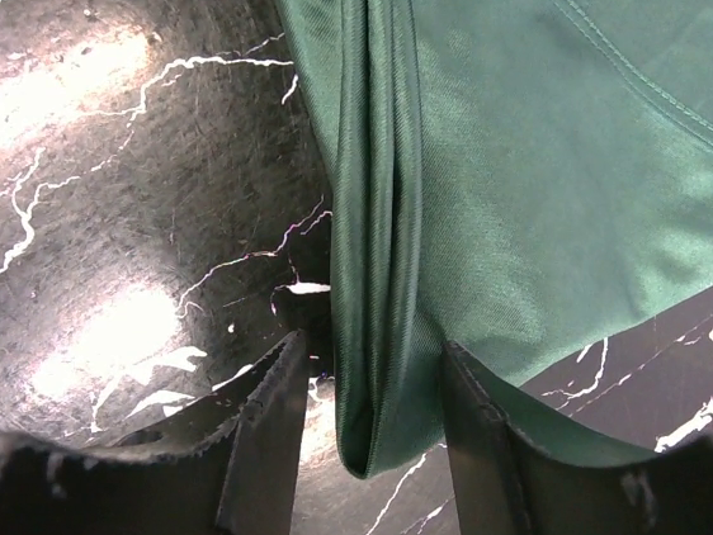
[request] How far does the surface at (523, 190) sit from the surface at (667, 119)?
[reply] Roughly 6.7 centimetres.
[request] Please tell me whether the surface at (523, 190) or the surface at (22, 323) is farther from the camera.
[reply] The surface at (523, 190).
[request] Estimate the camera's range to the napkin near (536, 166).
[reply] Roughly 16.3 centimetres.
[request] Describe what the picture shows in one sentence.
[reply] Two dark gripper fingers are on either side of a folded part of a green cloth with stitched seams, which lies on a shiny black marble-patterned surface with white veins.
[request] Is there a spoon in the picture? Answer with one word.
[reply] No
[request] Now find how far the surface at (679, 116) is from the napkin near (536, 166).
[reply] Roughly 6.5 centimetres.
